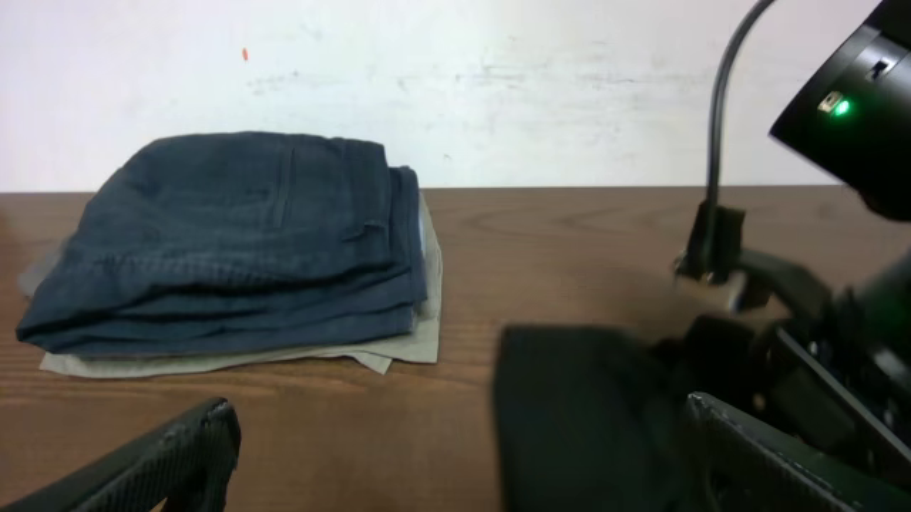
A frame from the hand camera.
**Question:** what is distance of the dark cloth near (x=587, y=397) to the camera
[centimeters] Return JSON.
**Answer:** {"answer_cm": 30.9}

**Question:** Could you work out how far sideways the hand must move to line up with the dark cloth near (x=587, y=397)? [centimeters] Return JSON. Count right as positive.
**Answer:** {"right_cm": 8.6}

